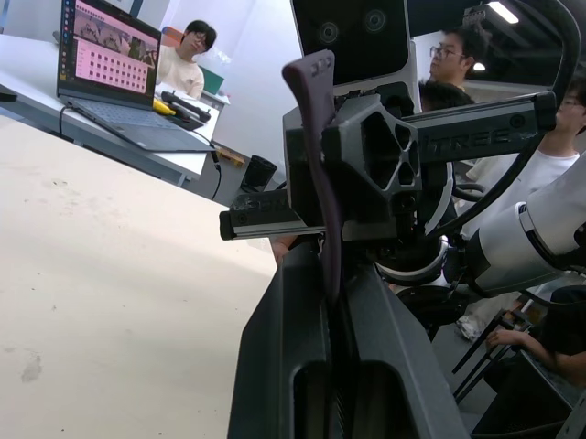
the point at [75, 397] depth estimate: 21.1 centimeters.
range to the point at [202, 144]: 102.2 centimeters.
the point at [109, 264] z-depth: 33.4 centimeters.
